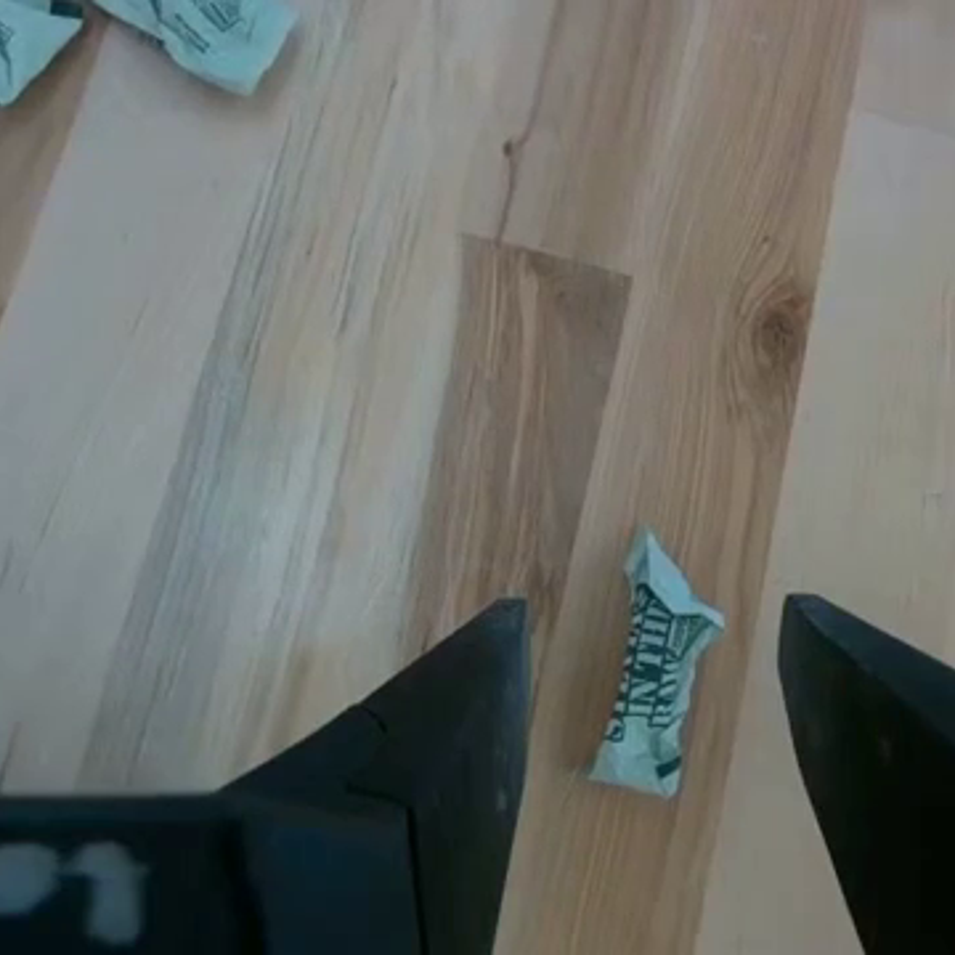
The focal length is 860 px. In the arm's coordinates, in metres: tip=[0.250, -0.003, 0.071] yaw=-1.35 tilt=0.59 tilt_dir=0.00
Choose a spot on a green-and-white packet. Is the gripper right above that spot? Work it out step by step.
Green-and-white packet: pixel (224, 62)
Going straight down, the gripper lands at: (586, 656)
Gap right in the picture ≈ -0.082 m
Gap up in the picture ≈ 0.130 m
Picture right, in the arm's axes = (cos(yaw), sin(yaw)) = (cos(-1.35), sin(-1.35)) = (0.219, -0.976)
Picture up, in the arm's axes = (-sin(yaw), cos(yaw)) = (0.976, 0.219)
Move = gap right × picture right + gap up × picture up = -0.082 × (0.219, -0.976) + 0.130 × (0.976, 0.219) = (0.109, 0.109) m
New position = tip + move = (0.250, -0.003) + (0.109, 0.109) = (0.359, 0.106) m
Length of the move = √(0.109² + 0.109²) = 0.154 m
Lined up (within 0.02 m)? 0.154 ≥ 0.02, so no
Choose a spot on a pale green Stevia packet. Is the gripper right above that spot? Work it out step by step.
Pale green Stevia packet: pixel (677, 624)
Going straight down, the gripper lands at: (586, 656)
Gap right in the picture ≈ 0.016 m
Gap up in the picture ≈ 0.006 m
Picture right, in the arm's axes = (cos(yaw), sin(yaw)) = (cos(-1.35), sin(-1.35)) = (0.219, -0.976)
Picture up, in the arm's axes = (-sin(yaw), cos(yaw)) = (0.976, 0.219)
Move = gap right × picture right + gap up × picture up = 0.016 × (0.219, -0.976) + 0.006 × (0.976, 0.219) = (0.009, -0.014) m
New position = tip + move = (0.250, -0.003) + (0.009, -0.014) = (0.259, -0.017) m
Length of the move = √(0.009² + (-0.014)²) = 0.017 m
Lined up (within 0.02 m)? 0.017 < 0.02, so yes
